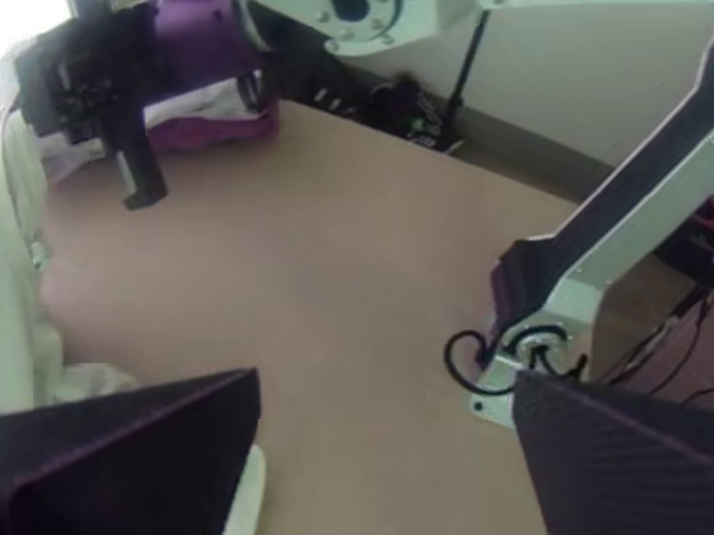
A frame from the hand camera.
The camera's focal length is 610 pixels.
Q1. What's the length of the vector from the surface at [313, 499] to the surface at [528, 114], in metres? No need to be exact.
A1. 1.77 metres

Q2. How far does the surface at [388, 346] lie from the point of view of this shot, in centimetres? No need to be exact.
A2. 53 centimetres

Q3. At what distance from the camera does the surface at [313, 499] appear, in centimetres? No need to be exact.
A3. 43 centimetres

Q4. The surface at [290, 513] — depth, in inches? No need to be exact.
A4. 17 inches

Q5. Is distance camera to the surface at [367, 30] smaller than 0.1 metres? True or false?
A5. False

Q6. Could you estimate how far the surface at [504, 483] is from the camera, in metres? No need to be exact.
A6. 0.46 metres

